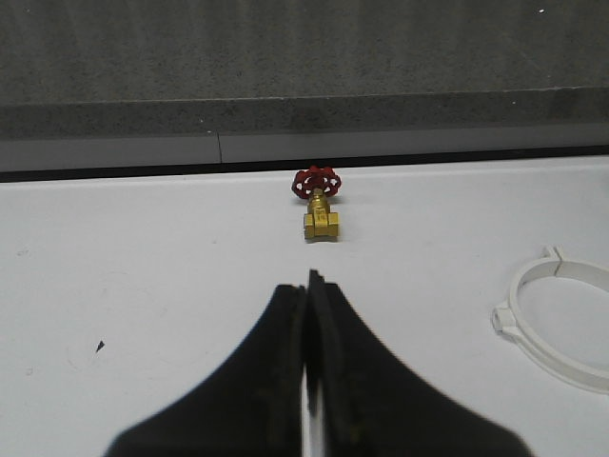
(1) Find which of pixel 78,332 and pixel 247,422 lies farther from the camera. Tell me briefly.
Solution: Between pixel 78,332 and pixel 247,422, the more distant from the lens is pixel 78,332.
(2) Between pixel 521,47 and pixel 406,305, which is at greater depth? Tell me briefly.
Solution: Between pixel 521,47 and pixel 406,305, the more distant from the lens is pixel 521,47.
(3) Compute the depth difference, pixel 59,52 minus pixel 141,294. Report lengths in millimetres. A rough figure will do. Tell me briefly.
Solution: The distance from the camera to pixel 59,52 exceeds that to pixel 141,294 by 166 mm.
(4) What distance is pixel 441,373 from the camera at? Report lengths in millimetres. A rough figure will do. Tell me briefly.
Solution: Relative to the camera, pixel 441,373 sits at a depth of 357 mm.
